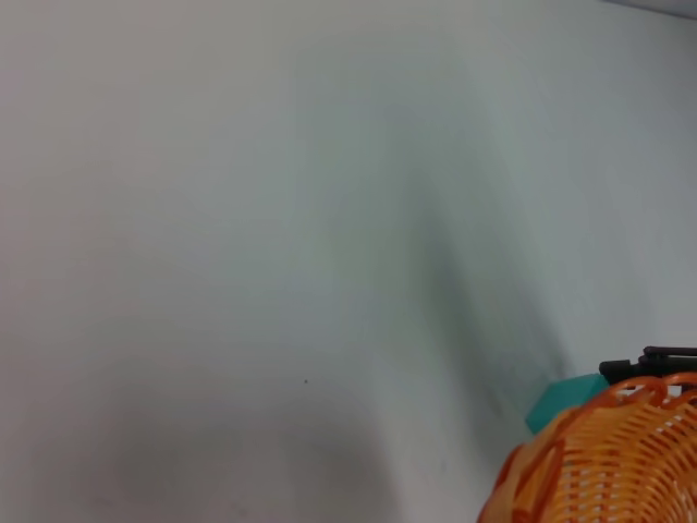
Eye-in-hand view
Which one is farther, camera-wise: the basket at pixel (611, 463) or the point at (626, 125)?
The point at (626, 125)

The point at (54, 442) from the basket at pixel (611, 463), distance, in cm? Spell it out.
Twenty-three centimetres

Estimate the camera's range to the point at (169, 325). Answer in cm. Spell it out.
Thirty-one centimetres

